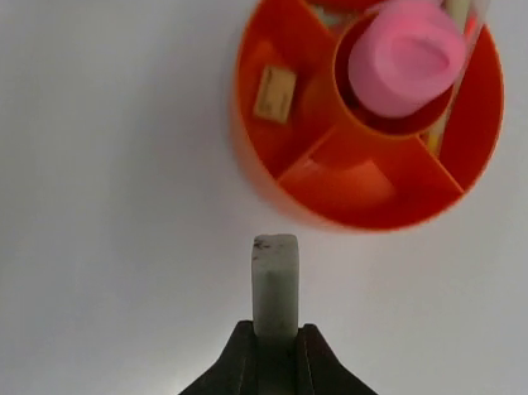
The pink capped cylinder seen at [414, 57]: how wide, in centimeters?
4.1 centimeters
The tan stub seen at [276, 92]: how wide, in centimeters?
2.0 centimeters
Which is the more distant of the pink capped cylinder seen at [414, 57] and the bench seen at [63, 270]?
the bench
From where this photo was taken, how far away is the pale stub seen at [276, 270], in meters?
0.125 meters
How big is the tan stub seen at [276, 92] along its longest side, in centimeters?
3.3 centimeters
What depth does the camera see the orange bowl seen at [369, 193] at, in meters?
0.326 meters
